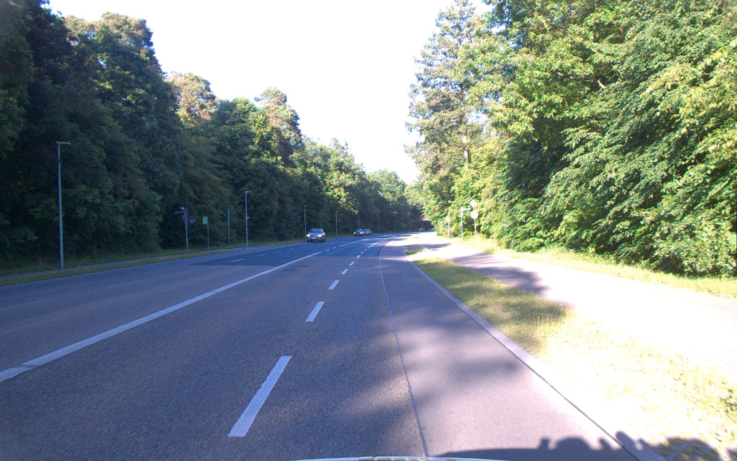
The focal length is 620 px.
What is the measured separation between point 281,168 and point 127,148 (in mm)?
35734

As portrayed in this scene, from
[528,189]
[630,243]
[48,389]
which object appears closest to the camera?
[48,389]

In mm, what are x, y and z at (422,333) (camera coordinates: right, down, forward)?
(740, 1576, 9587)

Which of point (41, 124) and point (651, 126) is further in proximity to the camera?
point (41, 124)

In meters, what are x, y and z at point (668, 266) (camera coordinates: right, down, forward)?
(9.02, 1.17, 19.01)

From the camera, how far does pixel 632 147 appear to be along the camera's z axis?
20659 millimetres

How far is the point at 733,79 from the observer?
47.2ft

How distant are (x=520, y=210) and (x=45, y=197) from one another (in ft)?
81.1

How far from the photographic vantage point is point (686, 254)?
16.0m

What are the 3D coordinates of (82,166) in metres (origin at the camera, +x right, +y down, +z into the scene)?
(-14.45, -2.82, 30.62)

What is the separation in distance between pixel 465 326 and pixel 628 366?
369 centimetres

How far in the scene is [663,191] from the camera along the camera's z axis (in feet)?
61.9

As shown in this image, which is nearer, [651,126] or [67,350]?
[67,350]

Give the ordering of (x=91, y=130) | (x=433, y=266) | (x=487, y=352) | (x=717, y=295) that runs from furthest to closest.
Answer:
(x=91, y=130)
(x=433, y=266)
(x=717, y=295)
(x=487, y=352)

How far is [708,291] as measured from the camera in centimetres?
1429

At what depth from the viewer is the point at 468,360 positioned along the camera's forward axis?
7.63m

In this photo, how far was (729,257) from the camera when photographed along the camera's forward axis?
1526 cm

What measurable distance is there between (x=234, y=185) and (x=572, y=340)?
65.5 metres

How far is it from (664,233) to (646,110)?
442 cm

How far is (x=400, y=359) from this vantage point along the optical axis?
25.0 ft

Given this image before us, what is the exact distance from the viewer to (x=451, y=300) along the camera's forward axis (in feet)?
47.0

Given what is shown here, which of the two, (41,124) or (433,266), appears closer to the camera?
(433,266)

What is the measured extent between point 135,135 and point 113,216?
9.78 metres
